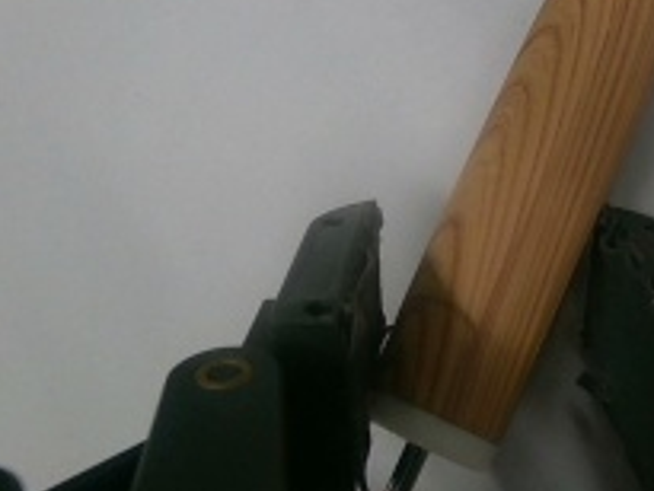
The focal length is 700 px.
Operator: What's the length of the vector from the spot at (543, 27) to the spot at (537, 100), in millimetres? Digits only.
Robot: 12
Operator: Is the spot at (543, 27) nearer the camera than the spot at (17, 400) is?
Robot: yes
Operator: Under 100 millimeters from the camera, the spot at (537, 100)?
Robot: yes
Operator: In terms of depth, which comes first from the camera: the spot at (221, 237) or the spot at (291, 368)?
Robot: spot at (291, 368)
Operator: What is the depth value of the spot at (441, 259), in millimetres? Digits only.
Robot: 86
Operator: So how far away from us is the spot at (256, 444) in this picture, in millimetres? Digits only.
Robot: 60
Operator: Distance of the spot at (291, 368) relative to the spot at (17, 400), in millimetres? Digits only.
Robot: 99
